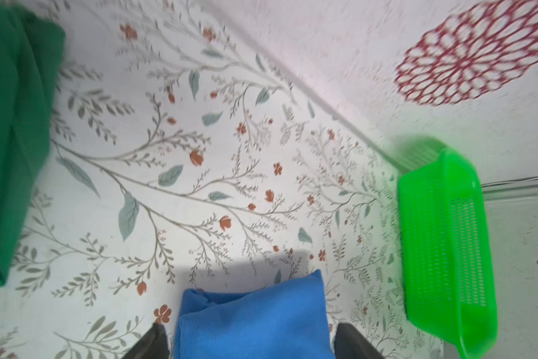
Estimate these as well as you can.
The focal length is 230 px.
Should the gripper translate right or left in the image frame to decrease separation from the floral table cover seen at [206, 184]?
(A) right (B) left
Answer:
B
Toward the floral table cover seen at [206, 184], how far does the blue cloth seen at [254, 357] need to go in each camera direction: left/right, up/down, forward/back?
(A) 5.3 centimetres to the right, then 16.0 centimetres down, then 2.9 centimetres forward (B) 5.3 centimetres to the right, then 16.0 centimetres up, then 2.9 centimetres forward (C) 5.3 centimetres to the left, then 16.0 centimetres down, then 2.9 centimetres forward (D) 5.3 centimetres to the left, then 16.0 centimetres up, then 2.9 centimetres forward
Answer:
D
